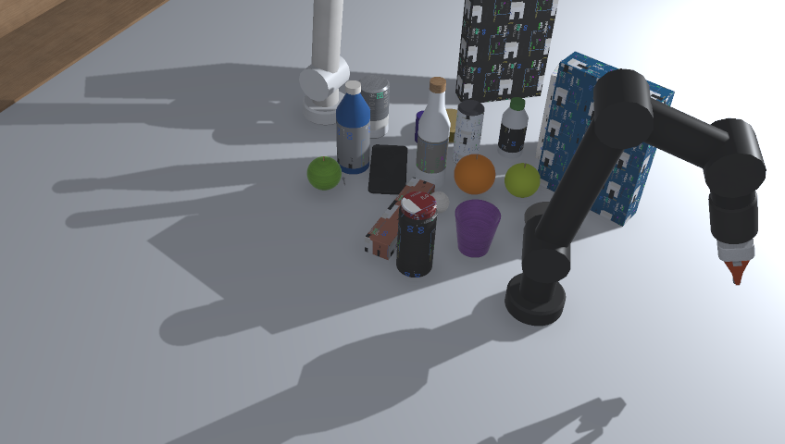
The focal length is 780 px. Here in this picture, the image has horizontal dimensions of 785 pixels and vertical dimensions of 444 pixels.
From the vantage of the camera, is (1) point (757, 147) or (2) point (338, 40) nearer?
(1) point (757, 147)

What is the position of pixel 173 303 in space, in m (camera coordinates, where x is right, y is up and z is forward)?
(-0.366, -0.137, 1.309)

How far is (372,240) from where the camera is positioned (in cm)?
138.7

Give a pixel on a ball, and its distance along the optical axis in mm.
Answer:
[441, 201], 1471 mm

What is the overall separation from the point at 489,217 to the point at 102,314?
0.683 metres

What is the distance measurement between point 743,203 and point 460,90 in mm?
812

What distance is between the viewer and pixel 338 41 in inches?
62.75

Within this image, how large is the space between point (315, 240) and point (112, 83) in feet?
2.328

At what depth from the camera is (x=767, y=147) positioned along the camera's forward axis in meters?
1.693

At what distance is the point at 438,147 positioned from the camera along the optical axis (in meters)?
1.484

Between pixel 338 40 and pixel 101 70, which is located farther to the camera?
pixel 101 70

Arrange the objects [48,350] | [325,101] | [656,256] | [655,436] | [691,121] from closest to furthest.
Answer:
[691,121] → [655,436] → [48,350] → [656,256] → [325,101]

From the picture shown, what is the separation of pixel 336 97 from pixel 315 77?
80 millimetres

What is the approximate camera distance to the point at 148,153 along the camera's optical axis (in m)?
1.609

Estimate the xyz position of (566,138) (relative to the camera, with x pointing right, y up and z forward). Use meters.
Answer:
(0.327, 0.157, 1.468)

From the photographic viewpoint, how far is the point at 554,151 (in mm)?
1503

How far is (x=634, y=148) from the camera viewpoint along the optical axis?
4.528 ft

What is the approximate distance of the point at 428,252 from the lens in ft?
4.368
